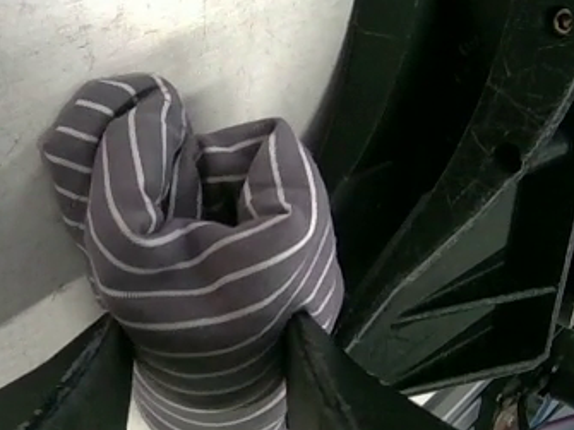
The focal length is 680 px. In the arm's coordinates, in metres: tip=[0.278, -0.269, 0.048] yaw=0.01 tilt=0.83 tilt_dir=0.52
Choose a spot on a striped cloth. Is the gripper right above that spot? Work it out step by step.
Striped cloth: pixel (204, 235)
Going straight down, the gripper lands at: (210, 321)
Offset right in the image ~ -0.003 m
Offset up in the image ~ 0.024 m
Image right, in the arm's axes = (cos(yaw), sin(yaw)) = (cos(0.01), sin(0.01)) = (1.000, 0.010)
Image up, in the arm's axes = (-sin(yaw), cos(yaw)) = (-0.010, 1.000)
Move = offset right * image right + offset up * image up = -0.003 * (1.000, 0.010) + 0.024 * (-0.010, 1.000) = (-0.003, 0.024) m
Target = tip + move = (0.278, -0.269) + (-0.003, 0.024) = (0.275, -0.245) m
Length of the move = sqrt((-0.003)**2 + 0.024**2) = 0.024 m
Lined up (within 0.02 m)? 0.024 >= 0.02, so no
